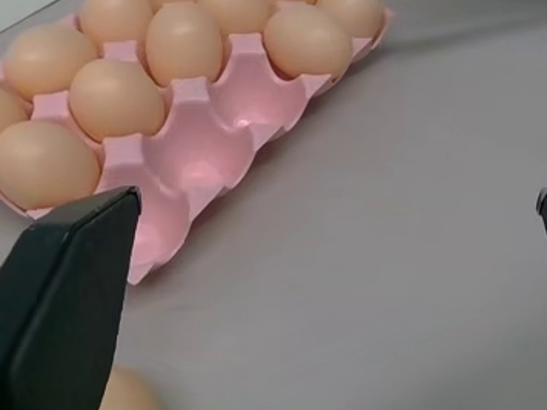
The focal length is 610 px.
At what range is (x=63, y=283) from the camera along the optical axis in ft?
0.229

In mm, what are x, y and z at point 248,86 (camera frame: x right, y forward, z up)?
(-12, 299, 59)

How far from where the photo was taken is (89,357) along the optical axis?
79 mm

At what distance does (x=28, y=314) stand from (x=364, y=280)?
0.664ft

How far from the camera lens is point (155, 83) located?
29.3 cm

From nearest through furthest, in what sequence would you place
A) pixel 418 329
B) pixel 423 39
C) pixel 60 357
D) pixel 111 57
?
1. pixel 60 357
2. pixel 418 329
3. pixel 111 57
4. pixel 423 39

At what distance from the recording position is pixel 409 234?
273 millimetres

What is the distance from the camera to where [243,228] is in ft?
0.894

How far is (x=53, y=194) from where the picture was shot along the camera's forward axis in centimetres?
24.1

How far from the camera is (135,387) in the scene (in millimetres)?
197

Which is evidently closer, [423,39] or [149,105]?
[149,105]

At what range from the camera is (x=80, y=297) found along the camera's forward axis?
7.5 centimetres

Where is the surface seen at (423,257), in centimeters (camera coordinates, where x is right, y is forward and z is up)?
(6.5, 26.4, -2.3)

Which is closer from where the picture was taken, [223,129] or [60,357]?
[60,357]

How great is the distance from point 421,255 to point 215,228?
9.1 cm

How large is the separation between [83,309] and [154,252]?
0.168 metres

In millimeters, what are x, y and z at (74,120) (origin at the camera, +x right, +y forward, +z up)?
(-86, 261, 36)

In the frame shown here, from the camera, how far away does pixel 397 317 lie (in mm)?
244

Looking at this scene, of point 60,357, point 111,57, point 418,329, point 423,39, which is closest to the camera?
point 60,357

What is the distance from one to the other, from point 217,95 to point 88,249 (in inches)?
8.62

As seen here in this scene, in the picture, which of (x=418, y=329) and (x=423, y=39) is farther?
(x=423, y=39)

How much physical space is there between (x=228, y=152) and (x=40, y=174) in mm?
79
